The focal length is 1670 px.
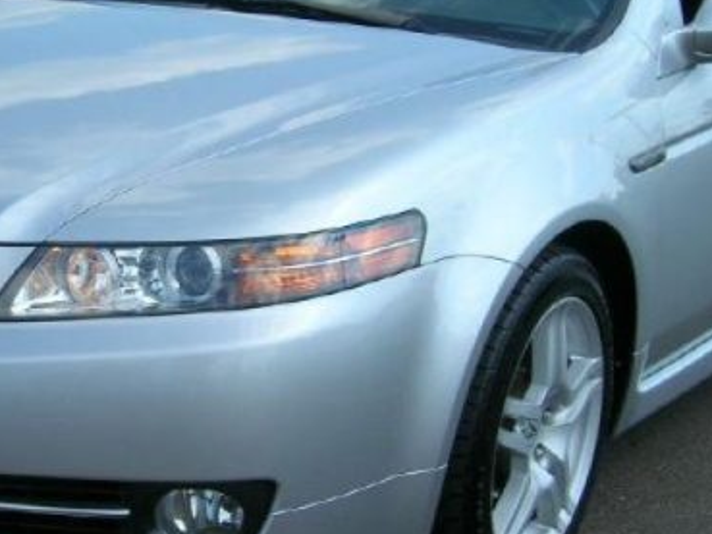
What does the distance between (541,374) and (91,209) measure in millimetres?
1062

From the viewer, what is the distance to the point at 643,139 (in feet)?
12.1

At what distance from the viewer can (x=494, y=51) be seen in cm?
369

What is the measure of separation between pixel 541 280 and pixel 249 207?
26.5 inches

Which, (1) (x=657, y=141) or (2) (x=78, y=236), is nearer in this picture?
(2) (x=78, y=236)

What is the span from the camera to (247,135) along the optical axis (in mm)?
3088

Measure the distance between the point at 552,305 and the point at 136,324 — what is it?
3.12 ft

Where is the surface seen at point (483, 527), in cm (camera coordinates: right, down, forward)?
(24, 49, 318)

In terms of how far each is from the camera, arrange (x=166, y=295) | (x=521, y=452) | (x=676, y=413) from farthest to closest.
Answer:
(x=676, y=413), (x=521, y=452), (x=166, y=295)

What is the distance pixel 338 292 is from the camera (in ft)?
9.27

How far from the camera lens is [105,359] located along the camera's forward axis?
268cm

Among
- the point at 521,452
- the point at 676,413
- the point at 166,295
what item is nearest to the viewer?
the point at 166,295

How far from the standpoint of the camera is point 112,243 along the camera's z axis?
2.76 metres

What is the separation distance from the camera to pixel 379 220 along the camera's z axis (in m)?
2.91

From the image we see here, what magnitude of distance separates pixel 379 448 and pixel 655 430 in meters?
1.96

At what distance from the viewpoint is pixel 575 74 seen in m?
3.59

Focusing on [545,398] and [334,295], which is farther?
[545,398]

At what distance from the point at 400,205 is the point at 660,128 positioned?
1037mm

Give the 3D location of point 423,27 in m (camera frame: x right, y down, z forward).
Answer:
(0.15, -0.55, 3.83)

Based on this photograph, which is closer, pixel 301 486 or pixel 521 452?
pixel 301 486

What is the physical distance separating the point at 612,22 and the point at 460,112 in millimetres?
742

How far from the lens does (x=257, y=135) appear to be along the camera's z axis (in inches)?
122

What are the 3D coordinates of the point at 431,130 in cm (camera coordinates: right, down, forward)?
(14, -26, 317)
